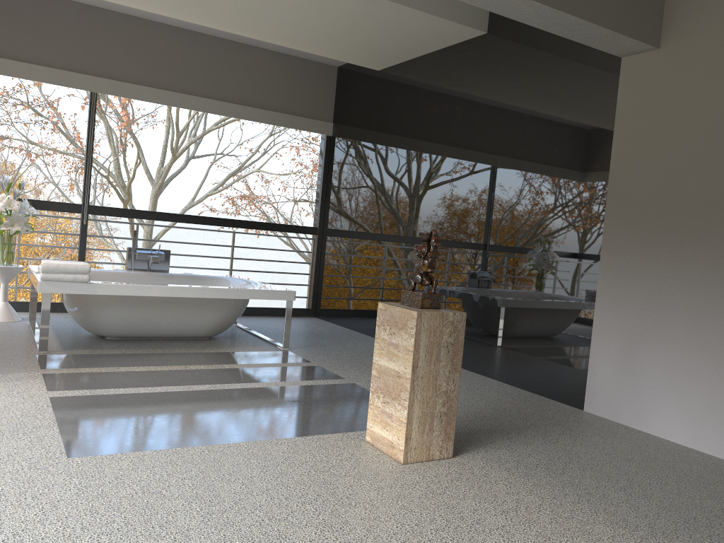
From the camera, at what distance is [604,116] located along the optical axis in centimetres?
413

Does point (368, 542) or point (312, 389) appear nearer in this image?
point (368, 542)

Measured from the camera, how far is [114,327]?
4.94 m

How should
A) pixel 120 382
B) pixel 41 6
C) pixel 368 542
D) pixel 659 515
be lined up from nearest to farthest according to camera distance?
pixel 368 542 → pixel 659 515 → pixel 120 382 → pixel 41 6

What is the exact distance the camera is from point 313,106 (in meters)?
7.32

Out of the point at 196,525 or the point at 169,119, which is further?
the point at 169,119

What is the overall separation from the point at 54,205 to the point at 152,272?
3.96ft

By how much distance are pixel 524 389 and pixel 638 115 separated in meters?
2.05

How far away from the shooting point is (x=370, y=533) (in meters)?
2.14

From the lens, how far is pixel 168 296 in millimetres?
4788

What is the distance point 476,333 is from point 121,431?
299cm

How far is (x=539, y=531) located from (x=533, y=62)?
11.6ft

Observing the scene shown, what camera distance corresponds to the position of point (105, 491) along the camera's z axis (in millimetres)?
2274

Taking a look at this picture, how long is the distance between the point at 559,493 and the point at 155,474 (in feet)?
5.46

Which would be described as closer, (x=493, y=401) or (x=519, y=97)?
(x=493, y=401)

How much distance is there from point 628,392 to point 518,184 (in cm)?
173

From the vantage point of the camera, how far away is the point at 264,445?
2921 mm

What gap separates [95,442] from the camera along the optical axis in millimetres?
2757

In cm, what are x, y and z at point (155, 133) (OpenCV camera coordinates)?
(-269, -172, 819)

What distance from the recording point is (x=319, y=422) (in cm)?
335

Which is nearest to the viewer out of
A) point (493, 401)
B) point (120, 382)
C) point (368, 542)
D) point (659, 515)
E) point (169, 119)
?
point (368, 542)

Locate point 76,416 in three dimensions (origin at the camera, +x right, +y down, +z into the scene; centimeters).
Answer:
(-141, 74, 309)

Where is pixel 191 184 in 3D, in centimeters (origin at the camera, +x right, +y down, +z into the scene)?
(-228, -109, 840)
